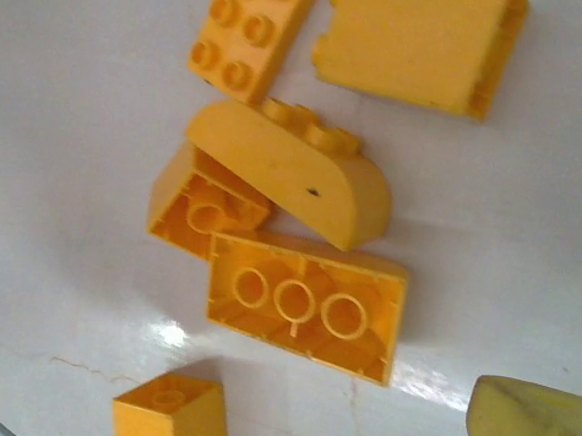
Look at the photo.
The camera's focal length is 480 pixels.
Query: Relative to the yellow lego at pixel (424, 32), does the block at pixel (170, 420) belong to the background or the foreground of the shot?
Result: The background.
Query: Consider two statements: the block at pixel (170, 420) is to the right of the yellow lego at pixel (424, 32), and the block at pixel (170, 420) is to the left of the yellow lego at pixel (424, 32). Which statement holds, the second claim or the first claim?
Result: The second claim.
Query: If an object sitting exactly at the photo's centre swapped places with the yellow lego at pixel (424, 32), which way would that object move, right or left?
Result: Right.
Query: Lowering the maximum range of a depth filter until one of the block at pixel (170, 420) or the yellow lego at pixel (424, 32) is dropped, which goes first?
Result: The block.
